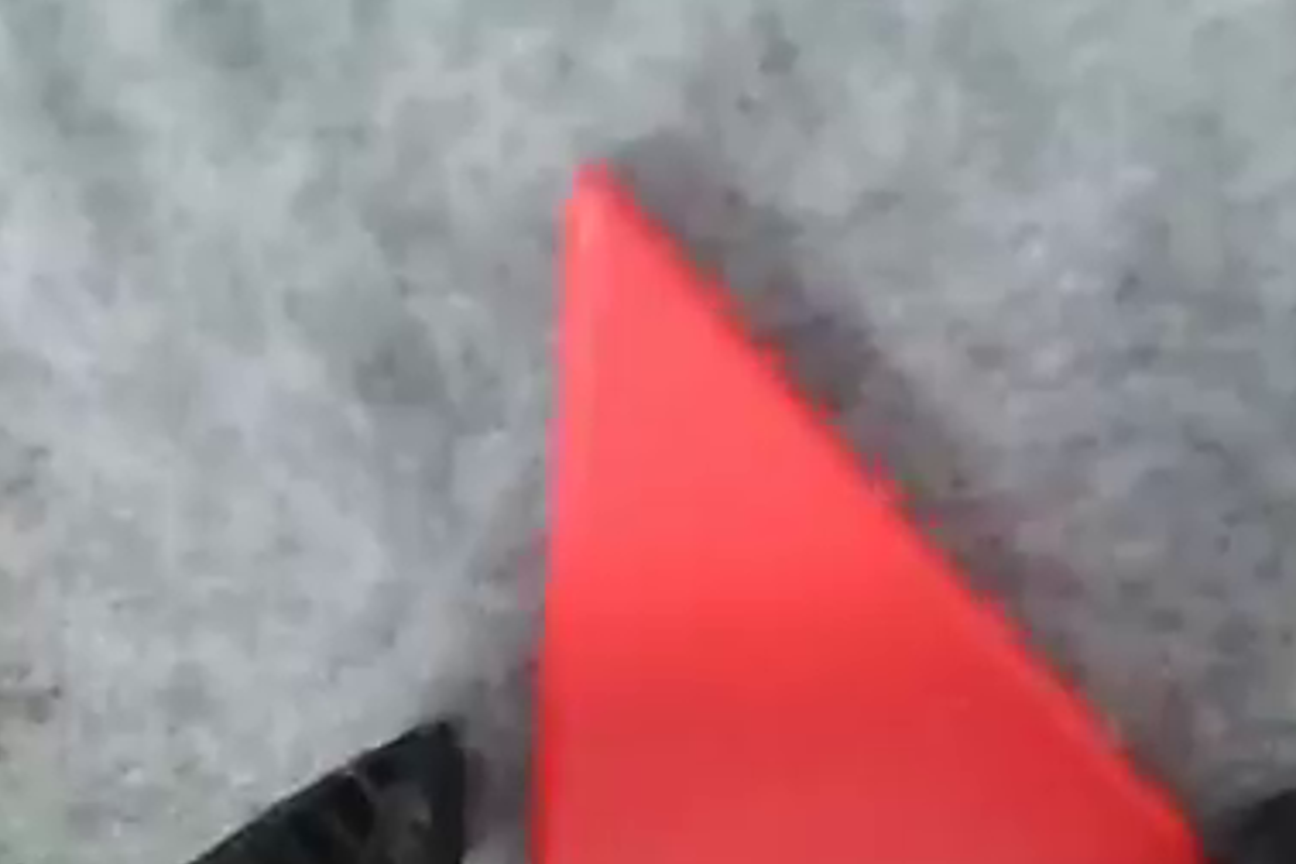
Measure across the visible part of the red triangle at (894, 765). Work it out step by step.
Actual size ≈ 4.1 cm
Edge pixels: (539, 747), (1138, 779)
Size in the image = √((1138 − 539)² + (779 − 747)²) = 600 px
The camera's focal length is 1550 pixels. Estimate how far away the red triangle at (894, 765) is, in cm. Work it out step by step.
Distance from the camera = focal length × actual size / size in the image = 1550 × 4.1 / 600 = 10.6 cm
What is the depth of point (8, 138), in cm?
9.7
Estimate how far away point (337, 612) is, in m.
0.110
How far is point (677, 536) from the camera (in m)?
0.099
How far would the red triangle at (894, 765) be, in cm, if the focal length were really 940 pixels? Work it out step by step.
Distance from the camera = focal length × actual size / size in the image = 940 × 4.1 / 600 = 6.4 cm
